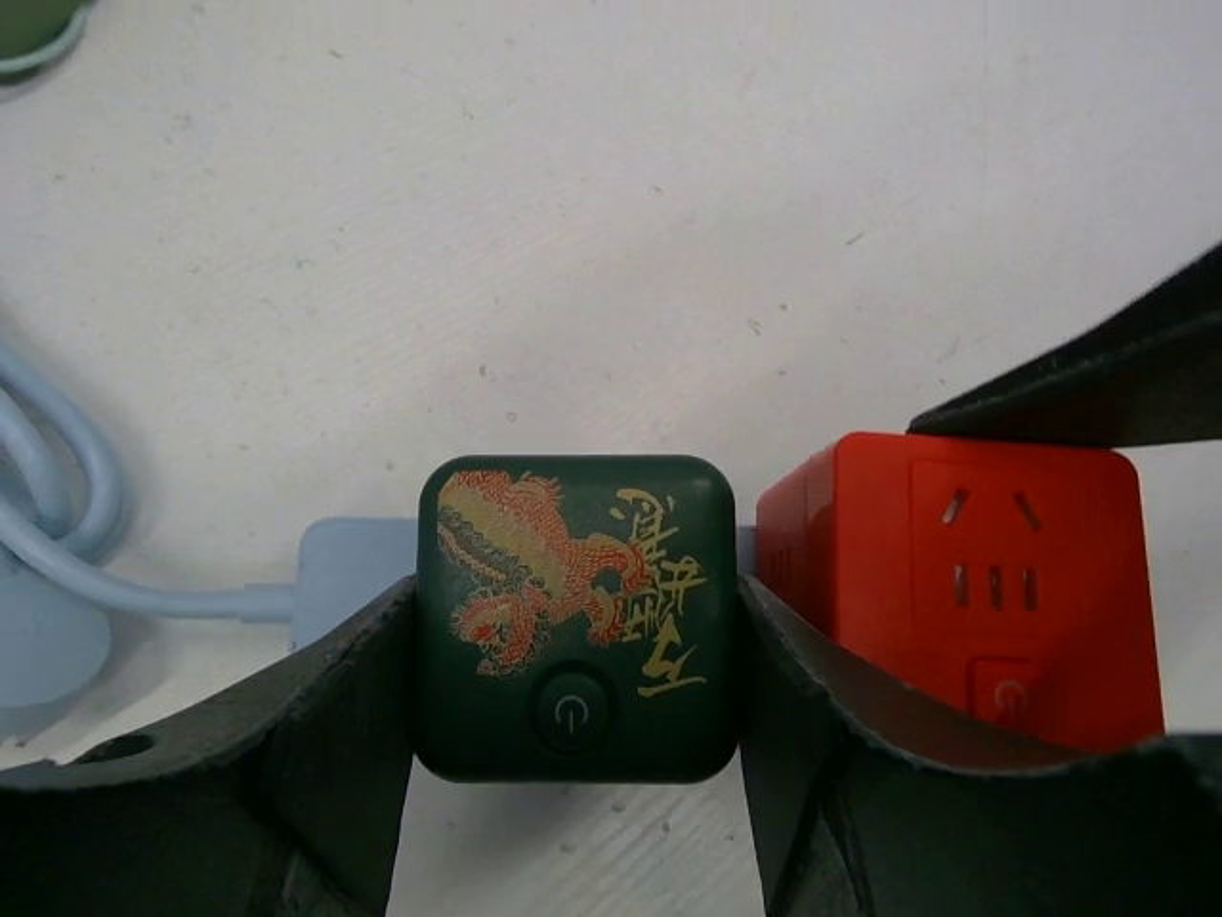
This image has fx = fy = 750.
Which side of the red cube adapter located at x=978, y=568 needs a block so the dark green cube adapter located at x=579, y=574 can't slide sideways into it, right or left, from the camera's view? left
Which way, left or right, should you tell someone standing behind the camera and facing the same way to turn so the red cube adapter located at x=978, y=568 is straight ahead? right
